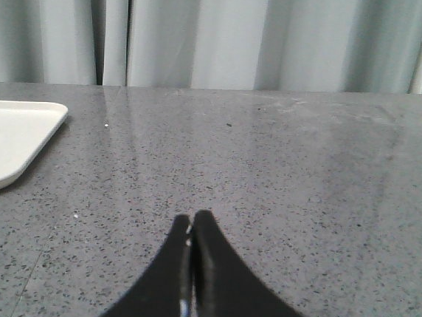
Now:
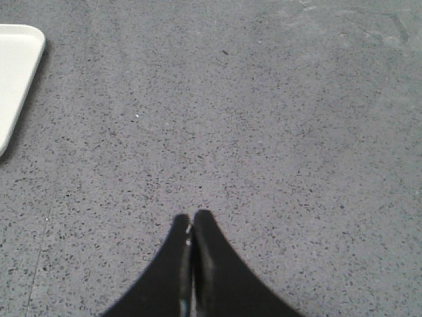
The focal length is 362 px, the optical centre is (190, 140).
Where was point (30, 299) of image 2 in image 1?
[24, 290]
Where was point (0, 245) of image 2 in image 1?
[0, 246]
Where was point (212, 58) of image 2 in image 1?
[217, 127]
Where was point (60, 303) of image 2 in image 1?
[57, 294]
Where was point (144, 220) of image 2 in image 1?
[153, 230]
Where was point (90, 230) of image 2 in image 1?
[96, 236]
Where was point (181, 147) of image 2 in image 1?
[190, 181]
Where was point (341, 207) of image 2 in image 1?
[358, 225]
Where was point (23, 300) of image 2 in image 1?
[16, 290]
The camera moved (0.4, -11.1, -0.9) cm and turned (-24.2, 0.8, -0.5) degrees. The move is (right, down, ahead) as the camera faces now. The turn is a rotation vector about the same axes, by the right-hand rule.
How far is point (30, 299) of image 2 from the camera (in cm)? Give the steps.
In image 1: (24, 290)
Lens distortion: small
Without the rotation = (24, 290) rotated by (24.2, -0.8, 0.5) degrees = (30, 128)
Parallax in y = 128 - 299 = -171 px
Pixels from centre = 128 - 140 = -12 px
Depth = (focal length × move down - pixels from centre × move ahead) / parallax = (362 × (-11.1) - (-12) × (-0.9)) / (-171) = (-4018.2 - 10.8) / (-171) = -4029 / (-171) = 23.6 cm
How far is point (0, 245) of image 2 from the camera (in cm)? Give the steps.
In image 1: (0, 246)
Lens distortion: small
Without the rotation = (0, 246) rotated by (24.2, -0.8, 0.5) degrees = (-1, 88)
Parallax in y = 88 - 245 = -157 px
Pixels from centre = 88 - 140 = -52 px
Depth = (focal length × move down - pixels from centre × move ahead) / parallax = (362 × (-11.1) - (-52) × (-0.9)) / (-157) = (-4018.2 - 46.8) / (-157) = -4065 / (-157) = 25.9 cm
